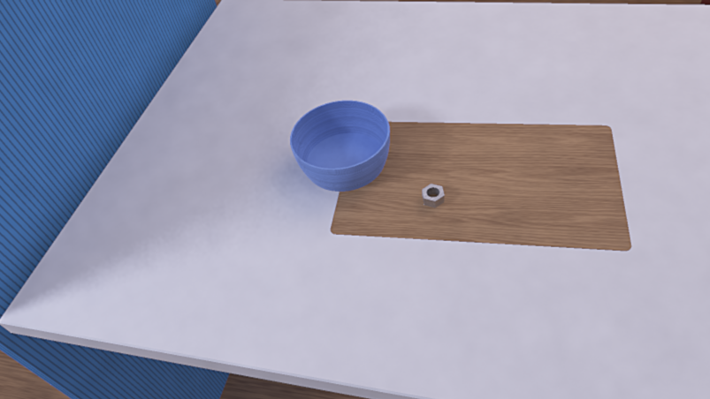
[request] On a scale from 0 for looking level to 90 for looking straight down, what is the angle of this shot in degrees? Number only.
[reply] 49
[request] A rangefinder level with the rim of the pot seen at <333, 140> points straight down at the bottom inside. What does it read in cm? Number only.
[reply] 5.1
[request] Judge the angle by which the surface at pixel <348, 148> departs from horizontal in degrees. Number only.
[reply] 0
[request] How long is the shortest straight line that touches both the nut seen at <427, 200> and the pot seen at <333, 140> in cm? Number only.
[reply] 6.4
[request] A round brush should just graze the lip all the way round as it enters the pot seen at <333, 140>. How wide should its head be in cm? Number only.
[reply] 12.8
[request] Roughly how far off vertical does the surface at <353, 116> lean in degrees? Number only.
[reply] 10
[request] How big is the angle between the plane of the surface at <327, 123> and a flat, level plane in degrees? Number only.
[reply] 78
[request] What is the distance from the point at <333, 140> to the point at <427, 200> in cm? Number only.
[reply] 18.1
